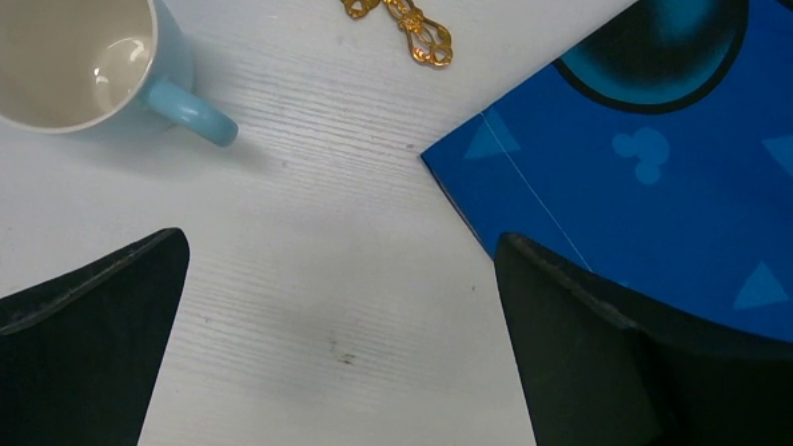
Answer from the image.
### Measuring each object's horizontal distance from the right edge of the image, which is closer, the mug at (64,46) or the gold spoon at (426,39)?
the gold spoon

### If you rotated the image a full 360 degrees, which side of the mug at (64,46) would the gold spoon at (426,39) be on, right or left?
right

